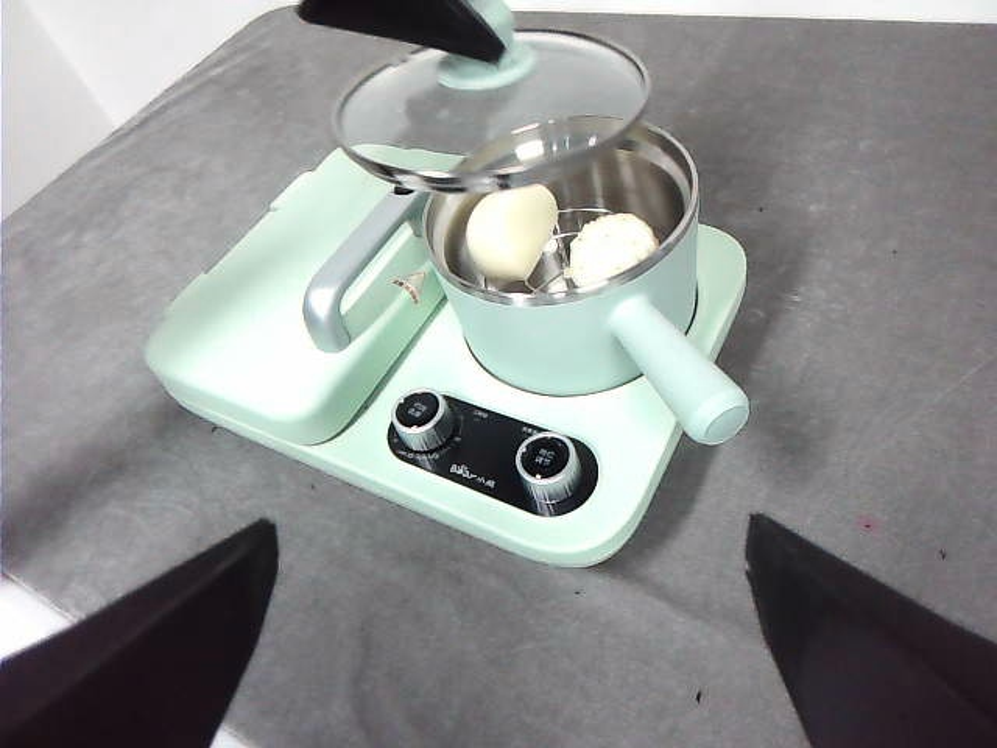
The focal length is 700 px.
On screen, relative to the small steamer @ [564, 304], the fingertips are lower.
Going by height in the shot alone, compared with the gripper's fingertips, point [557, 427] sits higher.
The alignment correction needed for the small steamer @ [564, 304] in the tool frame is 2.7cm right and 2.5cm down.
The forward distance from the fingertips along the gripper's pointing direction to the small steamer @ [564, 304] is 24.0cm.
